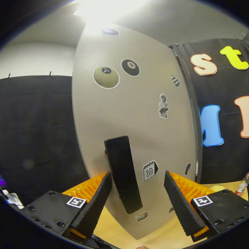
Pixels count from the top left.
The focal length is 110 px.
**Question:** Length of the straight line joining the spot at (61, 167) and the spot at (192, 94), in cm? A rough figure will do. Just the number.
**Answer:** 120

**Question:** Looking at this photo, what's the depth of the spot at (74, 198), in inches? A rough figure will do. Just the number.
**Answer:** 3

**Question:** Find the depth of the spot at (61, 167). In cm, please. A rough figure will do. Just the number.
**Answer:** 92

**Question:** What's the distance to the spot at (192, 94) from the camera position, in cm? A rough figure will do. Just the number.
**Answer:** 32

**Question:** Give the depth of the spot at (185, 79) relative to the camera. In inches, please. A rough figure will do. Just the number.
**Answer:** 13

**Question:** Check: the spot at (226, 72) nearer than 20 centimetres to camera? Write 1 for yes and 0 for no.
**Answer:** 0

